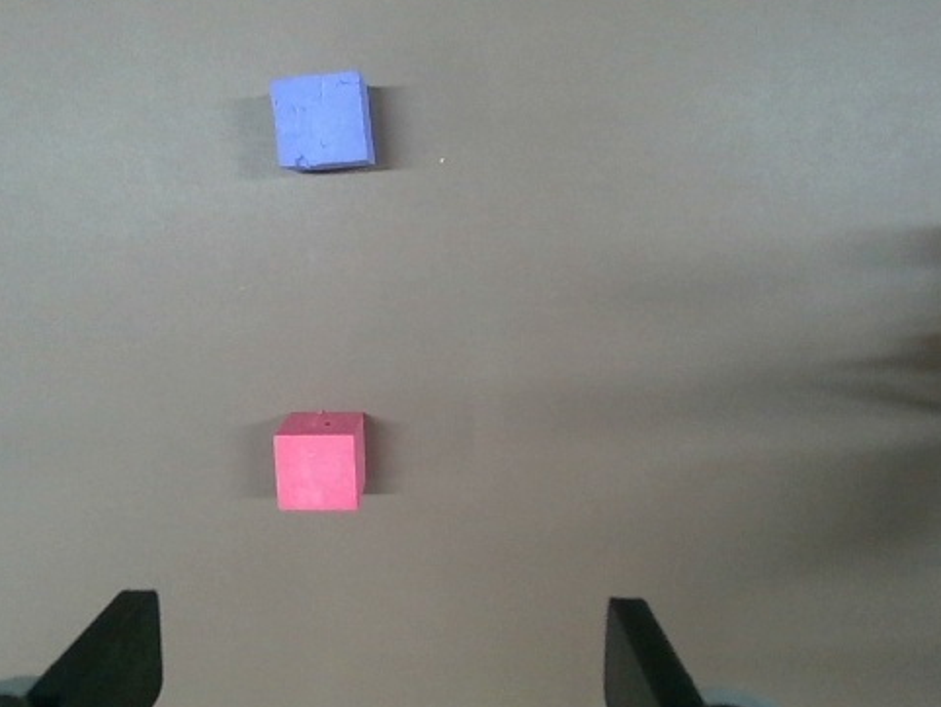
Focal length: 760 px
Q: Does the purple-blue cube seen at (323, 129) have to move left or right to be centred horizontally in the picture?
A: Right
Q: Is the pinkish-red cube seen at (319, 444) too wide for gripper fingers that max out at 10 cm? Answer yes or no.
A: No
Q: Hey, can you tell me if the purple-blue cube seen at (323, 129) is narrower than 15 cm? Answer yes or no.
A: Yes
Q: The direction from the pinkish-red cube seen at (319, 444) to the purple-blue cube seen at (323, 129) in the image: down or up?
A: Up
